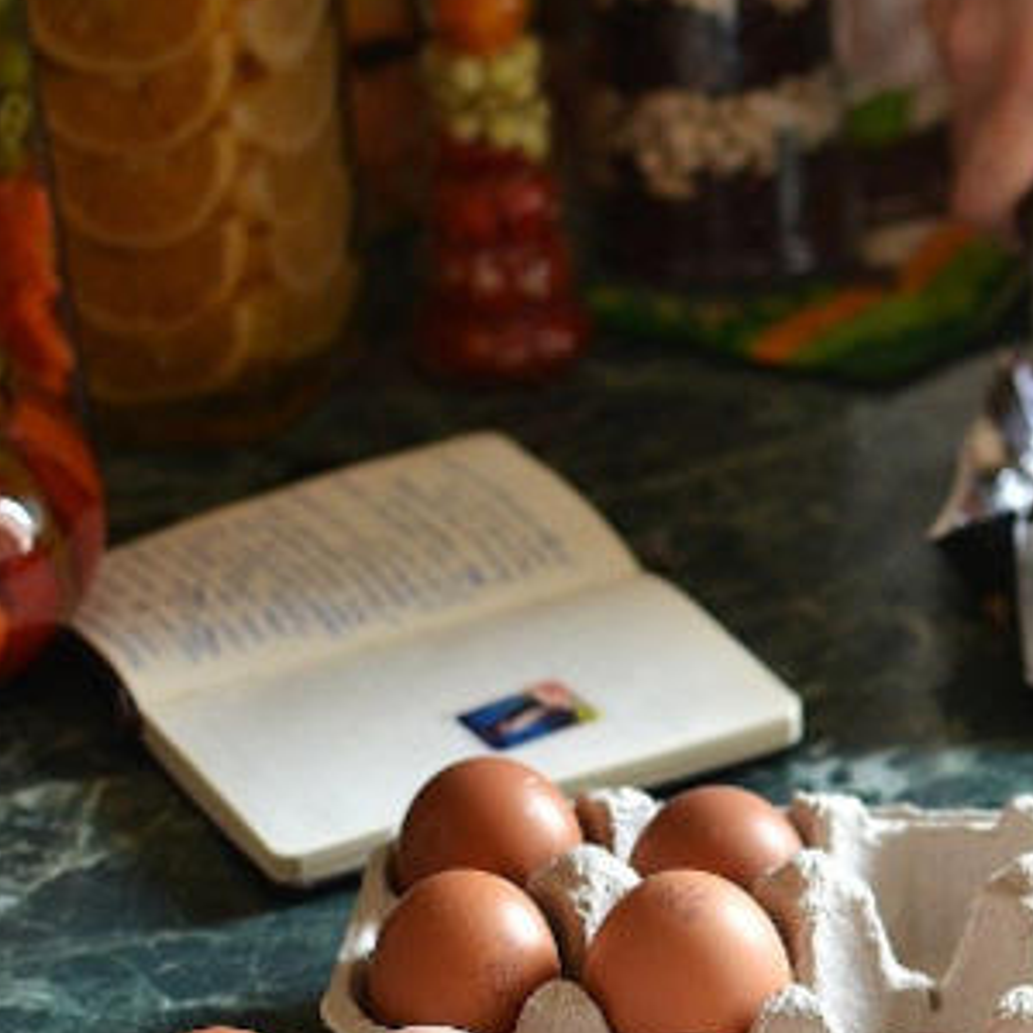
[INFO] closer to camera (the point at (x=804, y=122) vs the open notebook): The open notebook
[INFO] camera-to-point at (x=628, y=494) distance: 1.30 meters
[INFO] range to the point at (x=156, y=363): 1.29 meters
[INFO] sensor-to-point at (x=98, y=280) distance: 1.28 meters
